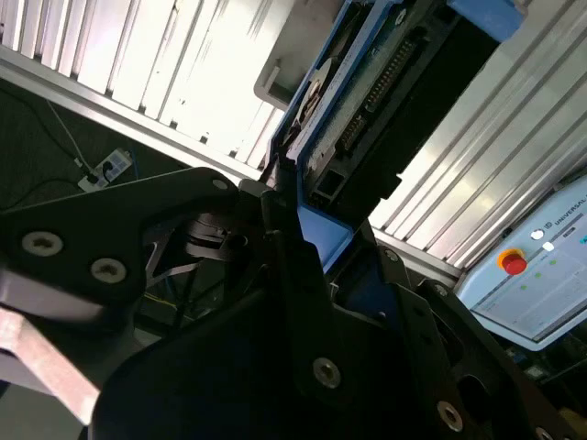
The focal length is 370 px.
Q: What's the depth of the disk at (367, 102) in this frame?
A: Around 4.3 inches.
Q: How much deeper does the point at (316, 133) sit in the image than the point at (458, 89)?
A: 1.7 inches farther.
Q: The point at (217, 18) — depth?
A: That's 15.1 inches.
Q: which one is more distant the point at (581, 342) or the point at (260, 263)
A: I'd go with the point at (581, 342).
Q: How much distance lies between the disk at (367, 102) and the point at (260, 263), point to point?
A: About 2.3 inches.
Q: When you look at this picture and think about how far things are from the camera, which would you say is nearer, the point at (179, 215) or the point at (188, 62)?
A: The point at (179, 215) is closer.
